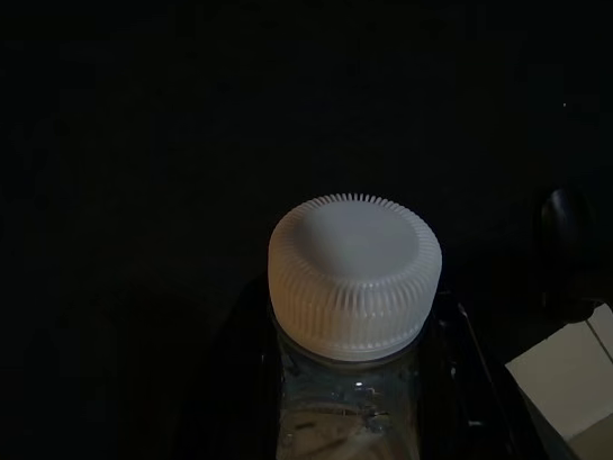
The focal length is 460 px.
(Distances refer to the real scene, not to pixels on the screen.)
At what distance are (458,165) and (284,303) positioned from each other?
23.78 inches

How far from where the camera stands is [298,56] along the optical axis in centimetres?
60.2

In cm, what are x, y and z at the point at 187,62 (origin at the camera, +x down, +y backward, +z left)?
(-21.7, -59.9, 15.4)

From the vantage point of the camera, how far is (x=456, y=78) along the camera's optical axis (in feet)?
2.010

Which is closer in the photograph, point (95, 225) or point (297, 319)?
point (297, 319)

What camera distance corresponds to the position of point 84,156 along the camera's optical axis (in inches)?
23.84

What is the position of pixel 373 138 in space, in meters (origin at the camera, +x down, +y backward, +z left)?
(-0.123, -0.619, -0.091)

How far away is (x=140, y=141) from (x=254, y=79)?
171mm

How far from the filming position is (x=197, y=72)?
0.601 m

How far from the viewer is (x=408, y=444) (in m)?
0.077

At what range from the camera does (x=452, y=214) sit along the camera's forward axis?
0.637 m

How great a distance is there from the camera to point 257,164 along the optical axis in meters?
0.618

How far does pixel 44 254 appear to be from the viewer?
0.610 m

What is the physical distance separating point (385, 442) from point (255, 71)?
0.585 meters

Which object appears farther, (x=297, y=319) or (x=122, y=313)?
(x=122, y=313)

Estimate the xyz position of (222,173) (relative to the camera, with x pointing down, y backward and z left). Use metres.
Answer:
(-0.075, -0.617, 0.112)

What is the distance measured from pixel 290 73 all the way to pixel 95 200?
1.008ft

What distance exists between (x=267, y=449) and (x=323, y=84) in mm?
581

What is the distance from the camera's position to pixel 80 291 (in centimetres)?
61.7

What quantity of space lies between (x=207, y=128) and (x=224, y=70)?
78mm

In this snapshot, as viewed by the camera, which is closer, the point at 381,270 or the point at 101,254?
the point at 381,270
